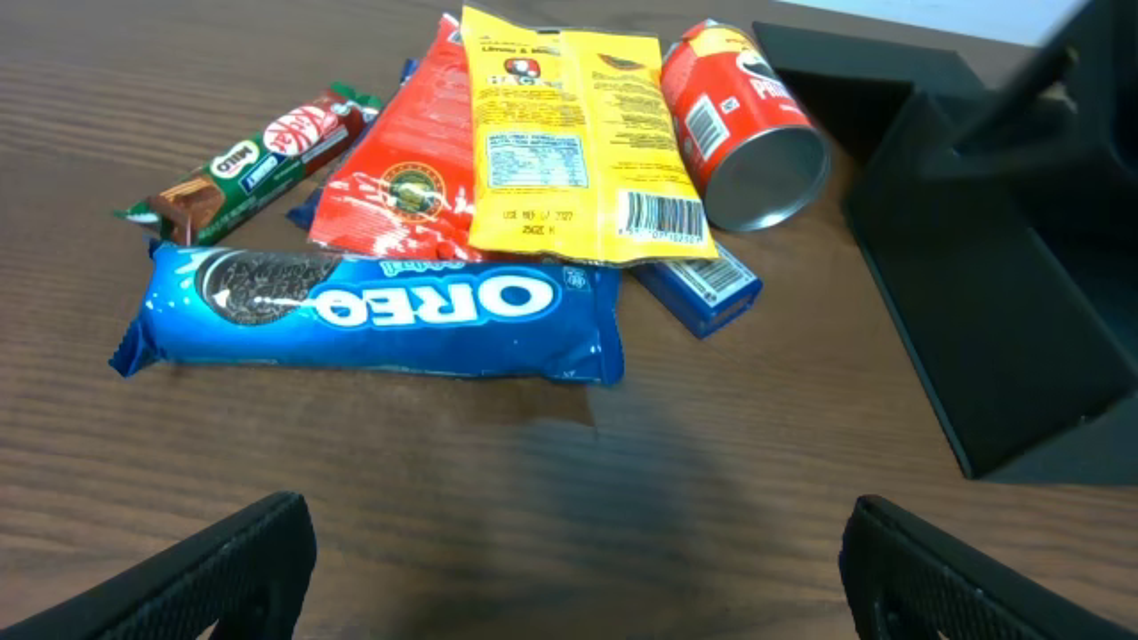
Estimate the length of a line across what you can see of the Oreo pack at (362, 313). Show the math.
Real span ≈ 17.0 cm
Endpoints: (140, 310), (615, 317)
Apparent span = √((615 - 140)² + (317 - 310)²) = 475 px
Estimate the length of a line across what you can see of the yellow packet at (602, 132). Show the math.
Real span ≈ 9.5 cm
Endpoints: (474, 138), (673, 129)
Apparent span = √((673 - 474)² + (138 - 129)²) = 199 px
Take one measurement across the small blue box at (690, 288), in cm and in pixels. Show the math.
Real span ≈ 4.1 cm
Endpoints: (669, 310), (728, 251)
Apparent span = √((728 - 669)² + (310 - 251)²) = 83 px
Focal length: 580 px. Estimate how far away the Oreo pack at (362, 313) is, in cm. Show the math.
Distance = focal length × real span / apparent span = 580 × 17.0 / 475 = 20.8 cm
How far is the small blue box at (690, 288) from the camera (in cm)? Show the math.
Distance = focal length × real span / apparent span = 580 × 4.1 / 83 = 28.7 cm
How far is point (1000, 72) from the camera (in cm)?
52.9
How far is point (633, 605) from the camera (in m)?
0.199
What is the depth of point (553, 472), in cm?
22.4
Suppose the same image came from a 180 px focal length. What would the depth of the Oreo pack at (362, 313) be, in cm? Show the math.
Distance = focal length × real span / apparent span = 180 × 17.0 / 475 = 6.4 cm
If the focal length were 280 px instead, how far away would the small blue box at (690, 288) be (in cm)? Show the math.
Distance = focal length × real span / apparent span = 280 × 4.1 / 83 = 13.8 cm
